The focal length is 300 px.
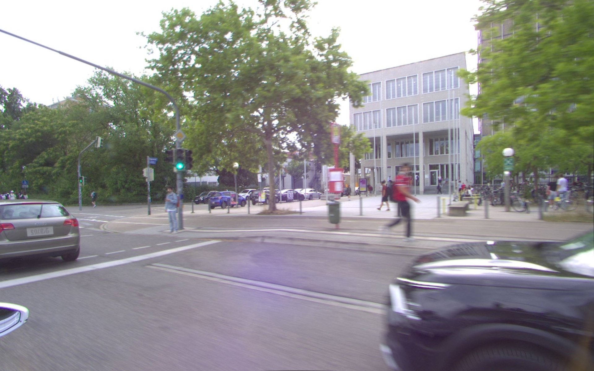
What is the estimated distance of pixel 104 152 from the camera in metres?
38.7

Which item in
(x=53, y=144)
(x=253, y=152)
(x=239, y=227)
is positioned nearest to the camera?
(x=239, y=227)

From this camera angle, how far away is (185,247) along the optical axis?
27.9 ft

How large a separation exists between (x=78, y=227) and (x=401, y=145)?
59.1m

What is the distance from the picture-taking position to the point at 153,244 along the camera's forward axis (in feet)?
30.7

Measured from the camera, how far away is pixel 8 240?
5635mm

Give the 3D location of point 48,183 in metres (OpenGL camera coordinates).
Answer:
(-29.51, 0.87, -36.05)

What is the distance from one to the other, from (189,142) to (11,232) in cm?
1355

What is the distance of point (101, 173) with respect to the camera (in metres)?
38.4

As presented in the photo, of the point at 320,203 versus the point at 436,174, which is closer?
the point at 320,203

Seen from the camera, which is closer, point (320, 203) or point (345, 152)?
point (345, 152)

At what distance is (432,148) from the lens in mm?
54378

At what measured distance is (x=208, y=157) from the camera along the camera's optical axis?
17.6 metres

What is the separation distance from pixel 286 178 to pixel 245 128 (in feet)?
181

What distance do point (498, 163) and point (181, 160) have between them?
22.1 metres

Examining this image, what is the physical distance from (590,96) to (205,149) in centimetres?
1554

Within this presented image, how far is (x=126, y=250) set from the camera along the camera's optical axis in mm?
8300

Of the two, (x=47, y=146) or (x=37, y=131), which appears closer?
(x=37, y=131)

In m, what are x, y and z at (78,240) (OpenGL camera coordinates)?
(-4.74, -1.03, -6.57)

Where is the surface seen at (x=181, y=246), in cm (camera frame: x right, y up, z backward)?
(-331, -152, -865)

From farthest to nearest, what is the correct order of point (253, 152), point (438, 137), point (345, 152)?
point (438, 137) → point (253, 152) → point (345, 152)

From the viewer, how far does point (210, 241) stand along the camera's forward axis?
30.7ft

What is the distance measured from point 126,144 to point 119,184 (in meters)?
5.64
